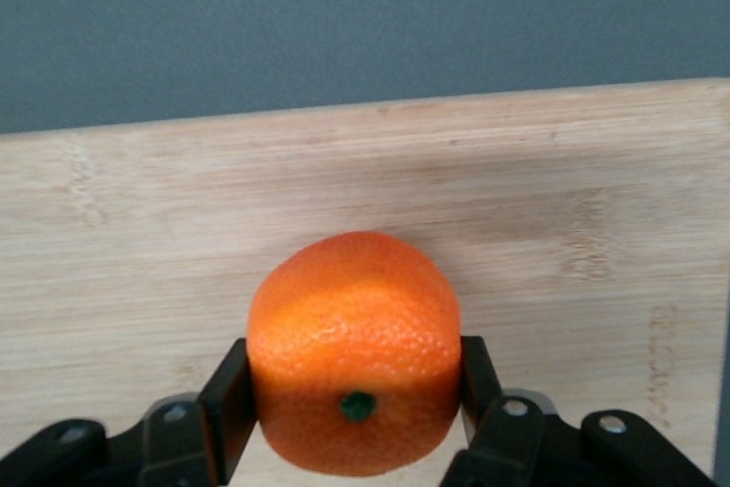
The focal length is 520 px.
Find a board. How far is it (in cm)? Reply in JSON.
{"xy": [563, 211], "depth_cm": 18.9}
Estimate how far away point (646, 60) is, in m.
0.190
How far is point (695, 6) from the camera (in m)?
0.185
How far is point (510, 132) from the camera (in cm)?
18.2
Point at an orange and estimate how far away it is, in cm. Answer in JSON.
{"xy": [352, 370], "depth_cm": 13.1}
